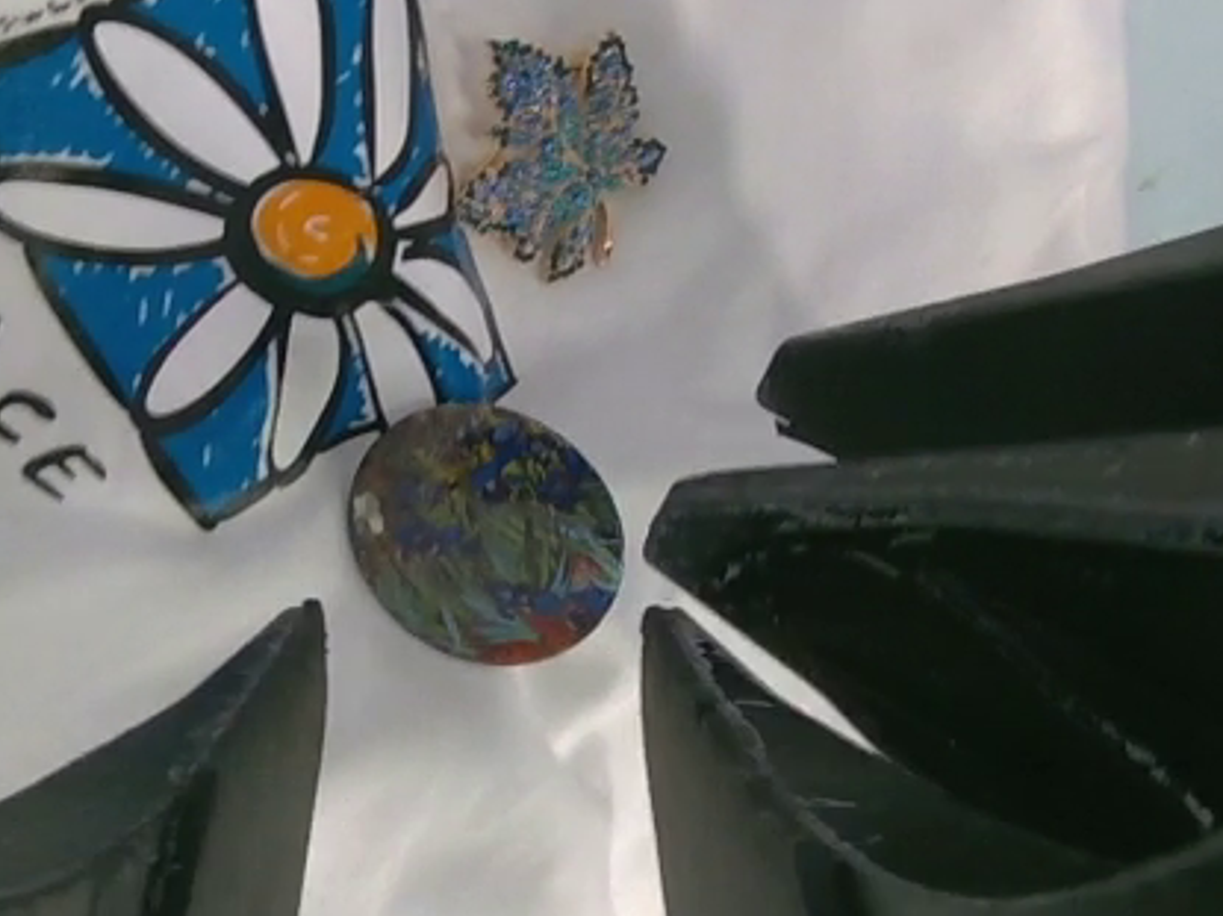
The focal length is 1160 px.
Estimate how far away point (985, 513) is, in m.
0.116
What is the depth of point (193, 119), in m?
0.154
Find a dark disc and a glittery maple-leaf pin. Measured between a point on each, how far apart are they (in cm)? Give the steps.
Dark disc: pixel (487, 522), depth: about 17.1 cm
Glittery maple-leaf pin: pixel (573, 145), depth: about 18.5 cm
Difference across the image: about 6.2 cm
Depth difference = 18.5 - 17.1 = 1.4 cm
Total distance = sqrt(difference across the image^2 + depth difference^2) = sqrt(6.2^2 + 1.4^2) = 6.4 cm
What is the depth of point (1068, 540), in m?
0.111
